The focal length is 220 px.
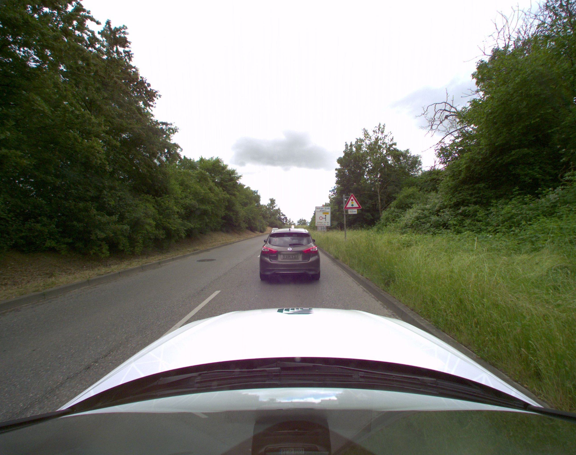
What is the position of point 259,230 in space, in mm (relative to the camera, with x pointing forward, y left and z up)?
(43186, 6635, -896)

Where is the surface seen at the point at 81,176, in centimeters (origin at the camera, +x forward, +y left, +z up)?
(804, 785, 181)

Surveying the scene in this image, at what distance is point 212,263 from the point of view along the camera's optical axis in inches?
362

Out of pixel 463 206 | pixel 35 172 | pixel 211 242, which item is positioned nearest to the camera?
pixel 35 172

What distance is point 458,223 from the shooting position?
11751 mm

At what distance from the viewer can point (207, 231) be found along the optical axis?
807 inches

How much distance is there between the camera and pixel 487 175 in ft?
41.1

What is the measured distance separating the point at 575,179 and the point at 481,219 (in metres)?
3.96

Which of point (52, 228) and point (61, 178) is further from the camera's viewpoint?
point (61, 178)

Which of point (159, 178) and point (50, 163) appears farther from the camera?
point (159, 178)

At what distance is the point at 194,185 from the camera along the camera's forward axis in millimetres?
15357

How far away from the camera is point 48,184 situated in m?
7.19

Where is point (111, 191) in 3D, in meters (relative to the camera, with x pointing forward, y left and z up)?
(8.58, 7.19, 1.35)

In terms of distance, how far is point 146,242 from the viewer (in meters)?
10.1

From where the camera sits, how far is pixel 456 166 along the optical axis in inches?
492

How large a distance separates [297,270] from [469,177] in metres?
14.4

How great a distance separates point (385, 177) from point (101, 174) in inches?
1152

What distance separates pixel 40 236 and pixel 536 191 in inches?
804

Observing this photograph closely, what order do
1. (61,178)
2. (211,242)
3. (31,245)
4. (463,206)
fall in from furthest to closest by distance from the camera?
(211,242), (463,206), (61,178), (31,245)

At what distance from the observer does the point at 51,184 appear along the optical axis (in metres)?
6.80

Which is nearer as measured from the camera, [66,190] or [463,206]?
[66,190]

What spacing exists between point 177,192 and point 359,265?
37.2 feet

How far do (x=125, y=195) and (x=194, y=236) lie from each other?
829 centimetres
